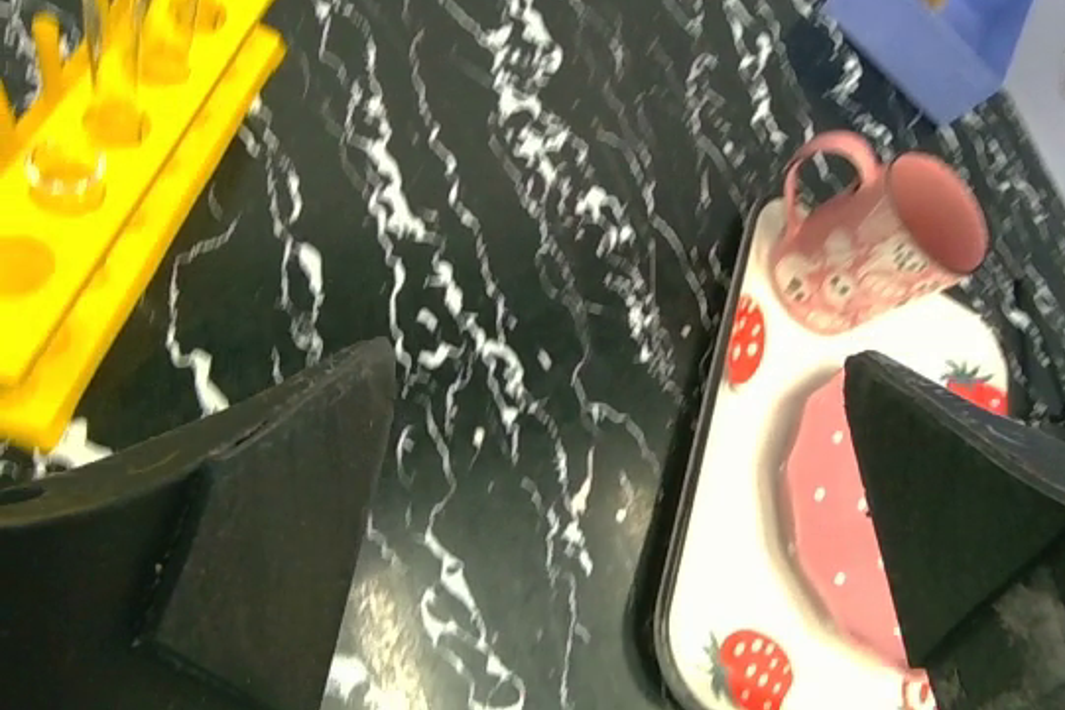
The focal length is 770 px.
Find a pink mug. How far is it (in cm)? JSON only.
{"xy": [902, 236], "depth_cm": 44.4}
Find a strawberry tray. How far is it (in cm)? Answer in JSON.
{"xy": [776, 632], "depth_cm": 43.4}
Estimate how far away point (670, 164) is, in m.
0.546
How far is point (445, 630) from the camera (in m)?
0.355
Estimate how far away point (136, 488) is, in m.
0.075
